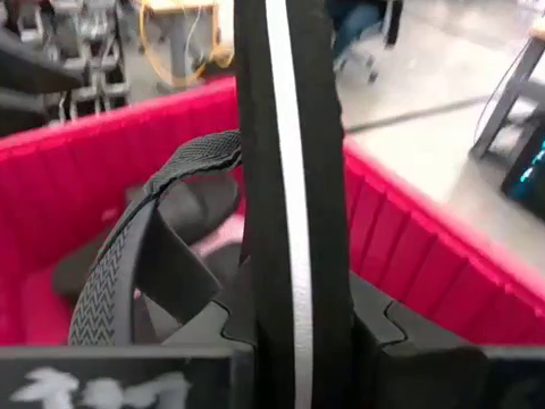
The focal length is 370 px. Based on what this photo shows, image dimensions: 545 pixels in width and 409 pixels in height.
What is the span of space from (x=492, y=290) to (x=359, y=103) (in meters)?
2.90

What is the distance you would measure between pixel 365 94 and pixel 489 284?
3076 mm

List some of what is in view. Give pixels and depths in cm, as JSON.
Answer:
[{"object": "black slide", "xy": [287, 148], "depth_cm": 6.0}]

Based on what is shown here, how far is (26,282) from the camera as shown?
488 mm

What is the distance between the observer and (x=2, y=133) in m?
0.17

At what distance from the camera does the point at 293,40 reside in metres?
0.06

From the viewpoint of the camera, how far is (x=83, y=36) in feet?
6.20

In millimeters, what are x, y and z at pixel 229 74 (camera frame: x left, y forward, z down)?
(291, 2475, -877)

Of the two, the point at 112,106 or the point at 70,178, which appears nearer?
the point at 70,178

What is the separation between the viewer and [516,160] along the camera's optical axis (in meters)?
2.14

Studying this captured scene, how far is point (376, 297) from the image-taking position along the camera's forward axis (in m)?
0.08

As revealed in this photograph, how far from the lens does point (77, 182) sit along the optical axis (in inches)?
18.39

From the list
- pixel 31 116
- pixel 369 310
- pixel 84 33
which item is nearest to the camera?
pixel 369 310

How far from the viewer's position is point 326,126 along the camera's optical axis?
2.39 inches

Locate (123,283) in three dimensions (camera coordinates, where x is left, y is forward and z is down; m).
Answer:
(0.041, 0.097, 0.021)

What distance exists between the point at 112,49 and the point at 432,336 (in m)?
2.34

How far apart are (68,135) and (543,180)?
7.554 feet

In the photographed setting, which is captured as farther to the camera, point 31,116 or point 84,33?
point 84,33
